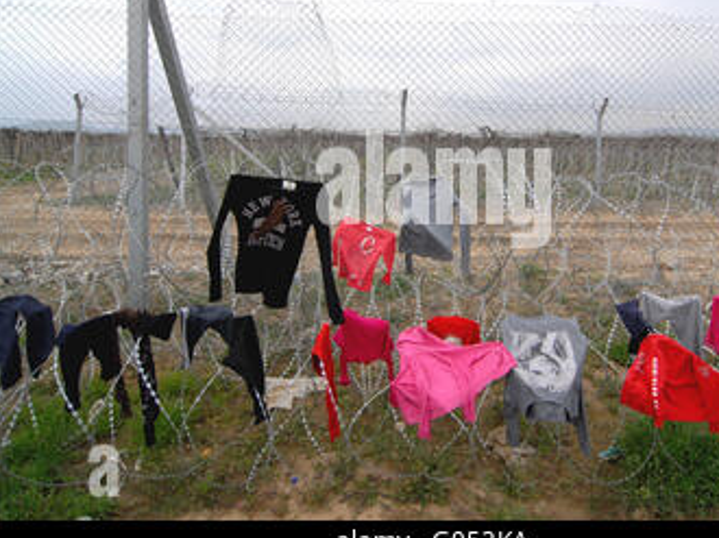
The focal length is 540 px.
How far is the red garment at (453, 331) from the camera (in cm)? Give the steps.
Opposite edges: (426, 321), (481, 335)
Actual size ≈ 33.6 cm
Size in pixels = √((481 - 426)² + (335 - 321)²) = 57 px
Depth = focal length × actual size / size in pixels = 540 × 33.6 / 57 = 318.3 cm
